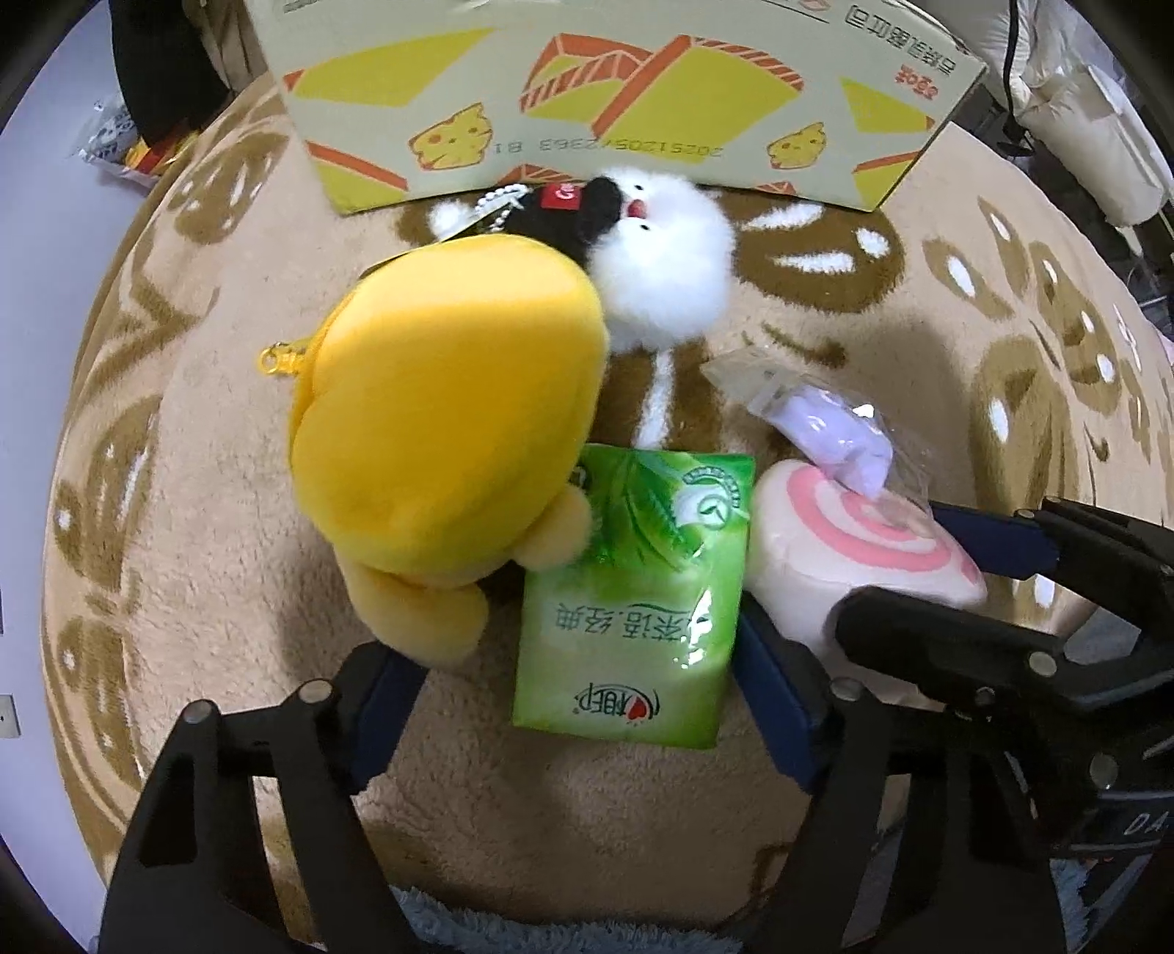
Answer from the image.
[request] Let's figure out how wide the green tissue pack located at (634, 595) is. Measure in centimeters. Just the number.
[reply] 4.9
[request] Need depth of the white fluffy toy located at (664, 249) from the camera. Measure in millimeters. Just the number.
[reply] 106
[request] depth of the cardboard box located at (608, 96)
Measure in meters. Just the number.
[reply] 0.105
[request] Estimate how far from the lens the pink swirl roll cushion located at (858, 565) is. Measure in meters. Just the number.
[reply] 0.086
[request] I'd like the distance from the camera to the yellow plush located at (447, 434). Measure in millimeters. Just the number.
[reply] 81
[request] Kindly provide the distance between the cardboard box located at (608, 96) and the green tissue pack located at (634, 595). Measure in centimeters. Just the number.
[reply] 14.7
